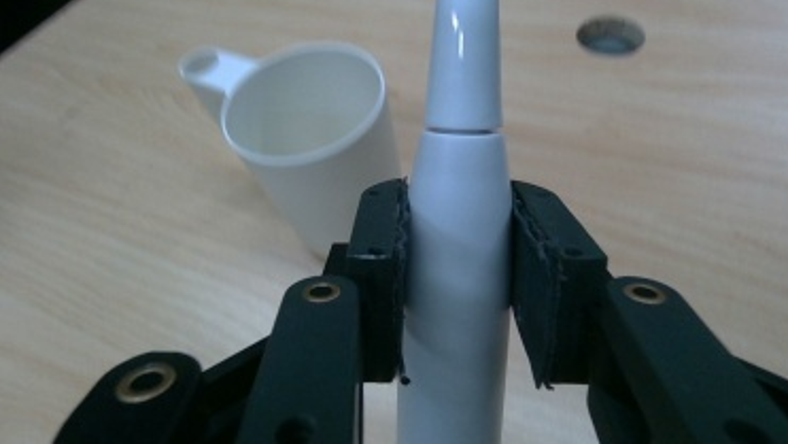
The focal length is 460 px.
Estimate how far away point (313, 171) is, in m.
0.195
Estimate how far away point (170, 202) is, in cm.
31.2
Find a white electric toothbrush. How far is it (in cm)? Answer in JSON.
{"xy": [457, 277], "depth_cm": 8.9}
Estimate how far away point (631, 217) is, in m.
0.256
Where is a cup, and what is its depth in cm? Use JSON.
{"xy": [296, 103], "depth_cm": 24.0}
